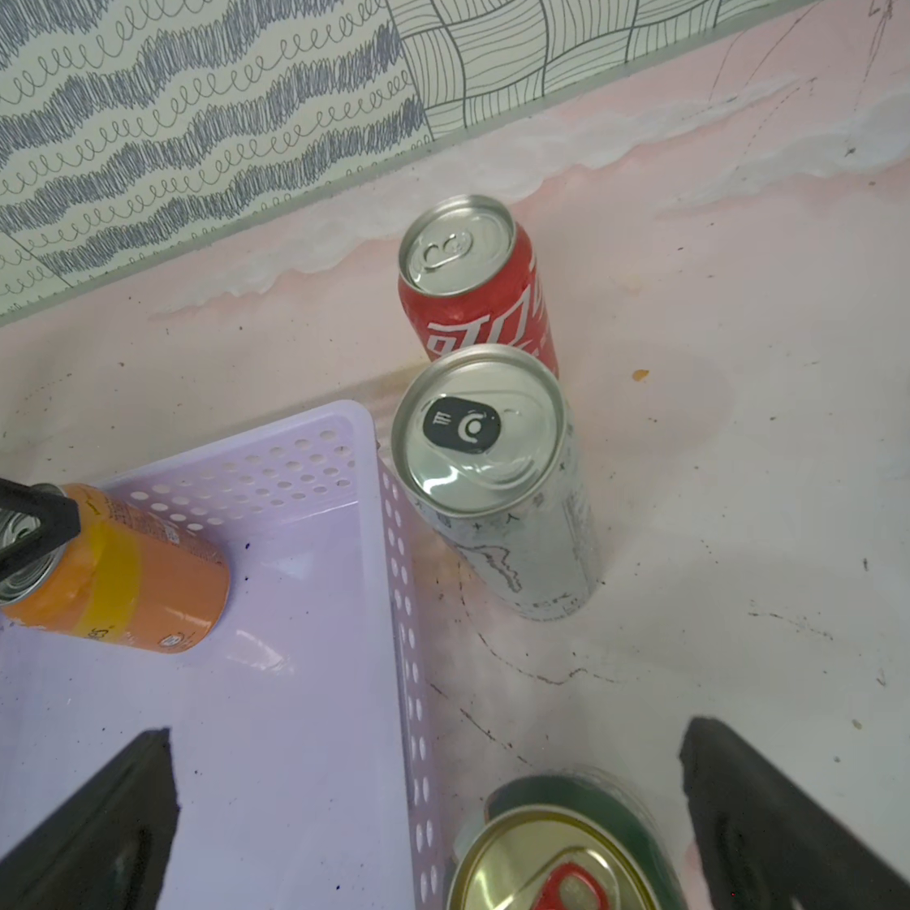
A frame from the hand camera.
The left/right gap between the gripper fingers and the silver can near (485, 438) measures 0.017 m to the right.
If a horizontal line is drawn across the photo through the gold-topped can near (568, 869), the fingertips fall above it.
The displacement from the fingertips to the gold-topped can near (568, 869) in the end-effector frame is 0.035 m to the right, 0.062 m down and 0.015 m forward.
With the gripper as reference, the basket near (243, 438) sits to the left.
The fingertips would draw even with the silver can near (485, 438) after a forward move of 0.082 m.
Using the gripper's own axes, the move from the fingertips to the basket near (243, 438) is 0.094 m to the left, 0.034 m down and 0.187 m forward.
